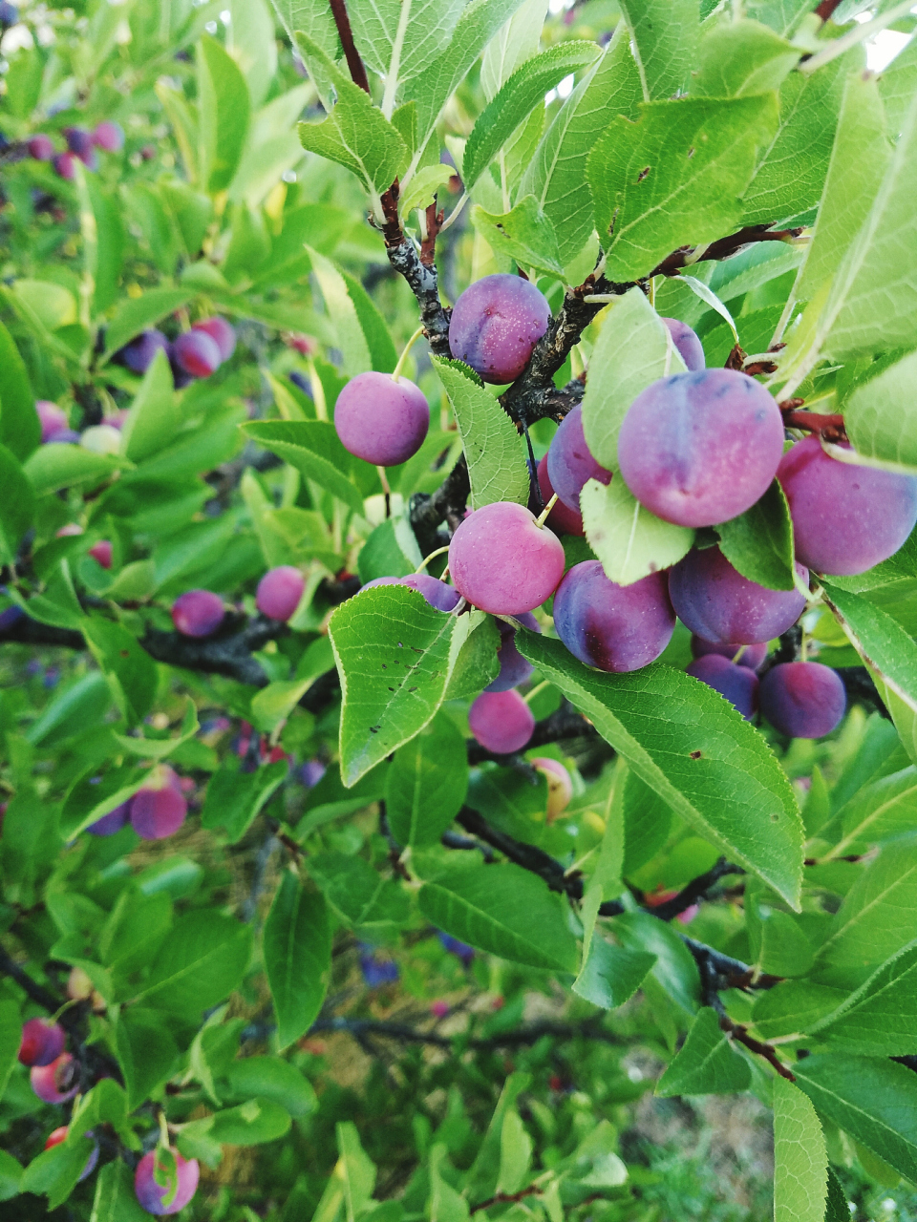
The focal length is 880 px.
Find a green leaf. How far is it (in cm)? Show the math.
Location: (675, 764)
Endpoints: (519, 632), (799, 854)
Span in the image = sqrt((799 - 519)**2 + (854 - 632)**2) = 357 px
True span ~ 7.0 cm
Depth = focal length * true span / span in the image = 880 * 7.0 / 357 = 17.3 cm
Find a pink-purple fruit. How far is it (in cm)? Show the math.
Location: (498, 326)
Endpoints: (476, 371), (522, 279)
Span in the image = sqrt((522 - 476)**2 + (371 - 279)**2) = 103 px
True span ~ 2.2 cm
Depth = focal length * true span / span in the image = 880 * 2.2 / 103 = 18.8 cm
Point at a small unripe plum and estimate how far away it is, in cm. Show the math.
Location: (701, 446)
Endpoints: (625, 483), (778, 407)
Span in the image = sqrt((778 - 625)**2 + (483 - 407)**2) = 171 px
True span ~ 2.7 cm
Depth = focal length * true span / span in the image = 880 * 2.7 / 171 = 13.9 cm
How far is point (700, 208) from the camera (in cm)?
14.9
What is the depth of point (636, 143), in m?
0.150
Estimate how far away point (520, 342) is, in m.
0.184
